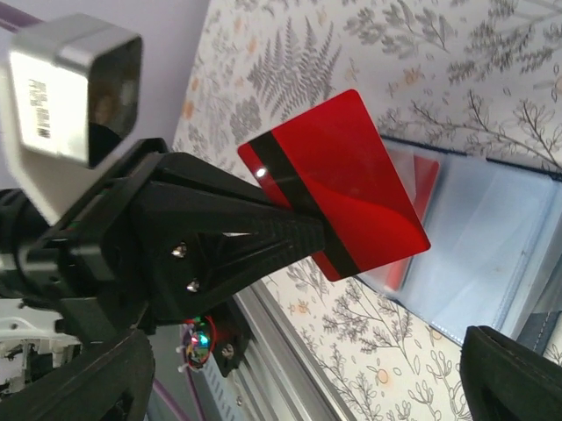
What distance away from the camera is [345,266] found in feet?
0.581

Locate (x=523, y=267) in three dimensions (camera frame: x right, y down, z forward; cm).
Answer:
(11.6, 2.7, 17.1)

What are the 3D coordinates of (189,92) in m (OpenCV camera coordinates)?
(-0.141, -0.182, 0.592)

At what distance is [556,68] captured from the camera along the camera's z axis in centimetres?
17.8

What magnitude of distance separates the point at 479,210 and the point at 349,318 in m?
0.131

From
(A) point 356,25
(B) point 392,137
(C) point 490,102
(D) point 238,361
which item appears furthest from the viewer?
(D) point 238,361

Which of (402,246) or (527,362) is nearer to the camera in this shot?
(527,362)

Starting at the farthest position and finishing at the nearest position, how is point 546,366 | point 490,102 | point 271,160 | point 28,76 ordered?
1. point 490,102
2. point 271,160
3. point 28,76
4. point 546,366

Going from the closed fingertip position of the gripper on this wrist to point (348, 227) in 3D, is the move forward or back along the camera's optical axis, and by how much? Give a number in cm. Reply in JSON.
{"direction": "forward", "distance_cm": 7.0}

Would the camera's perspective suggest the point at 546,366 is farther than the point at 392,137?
No

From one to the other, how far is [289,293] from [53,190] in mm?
233

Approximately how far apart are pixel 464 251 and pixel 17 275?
0.217m

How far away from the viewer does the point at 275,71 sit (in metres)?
0.393

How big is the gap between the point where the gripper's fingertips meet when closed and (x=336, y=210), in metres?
0.078

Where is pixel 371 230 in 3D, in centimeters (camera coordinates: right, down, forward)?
(4.0, 0.9, 16.3)

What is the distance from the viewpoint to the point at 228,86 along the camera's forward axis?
482 mm

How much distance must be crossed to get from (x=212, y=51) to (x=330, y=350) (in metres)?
0.430

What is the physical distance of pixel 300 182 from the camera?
15.8cm

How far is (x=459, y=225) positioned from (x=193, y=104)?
0.468 meters

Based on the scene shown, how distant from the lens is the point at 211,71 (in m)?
0.531

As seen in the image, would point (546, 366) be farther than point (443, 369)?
No

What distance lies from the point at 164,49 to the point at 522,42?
0.524 metres

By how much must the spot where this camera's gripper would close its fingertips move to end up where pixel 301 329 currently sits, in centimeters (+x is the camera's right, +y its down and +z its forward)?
(1.1, 6.9, 23.2)

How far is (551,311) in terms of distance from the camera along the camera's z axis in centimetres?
16.6

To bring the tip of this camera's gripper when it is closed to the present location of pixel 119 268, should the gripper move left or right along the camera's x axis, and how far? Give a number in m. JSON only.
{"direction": "left", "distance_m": 0.069}

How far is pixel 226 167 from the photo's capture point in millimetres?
472

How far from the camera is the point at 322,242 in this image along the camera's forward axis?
16.8cm
